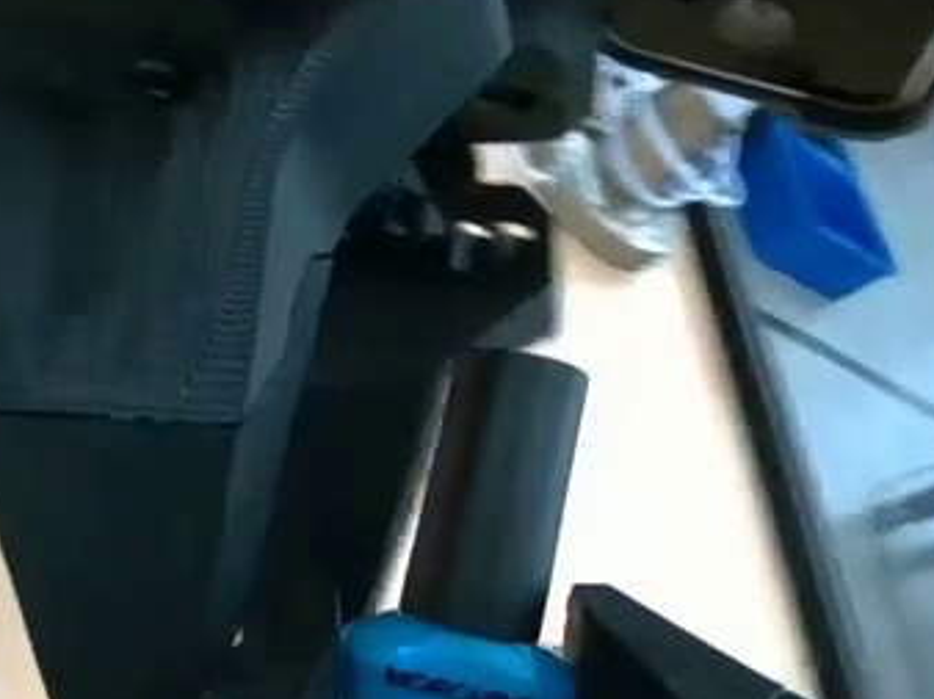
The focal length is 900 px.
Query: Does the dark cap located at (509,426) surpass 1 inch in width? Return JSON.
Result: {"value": false}
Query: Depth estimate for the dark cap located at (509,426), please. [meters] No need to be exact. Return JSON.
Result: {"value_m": 0.09}
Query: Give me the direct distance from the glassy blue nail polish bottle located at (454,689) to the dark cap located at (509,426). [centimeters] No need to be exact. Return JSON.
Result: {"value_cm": 3}
